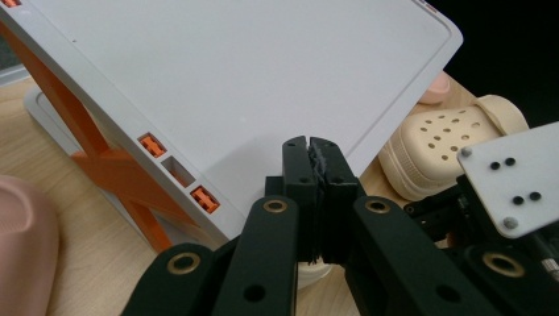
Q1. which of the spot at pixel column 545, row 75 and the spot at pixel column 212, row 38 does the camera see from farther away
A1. the spot at pixel column 545, row 75

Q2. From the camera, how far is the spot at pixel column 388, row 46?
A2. 180 millimetres

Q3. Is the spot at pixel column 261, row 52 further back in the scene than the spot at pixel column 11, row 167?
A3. no

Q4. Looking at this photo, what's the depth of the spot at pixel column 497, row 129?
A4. 325 millimetres

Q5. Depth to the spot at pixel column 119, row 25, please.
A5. 122 millimetres

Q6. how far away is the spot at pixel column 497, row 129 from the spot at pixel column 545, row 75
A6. 352 millimetres

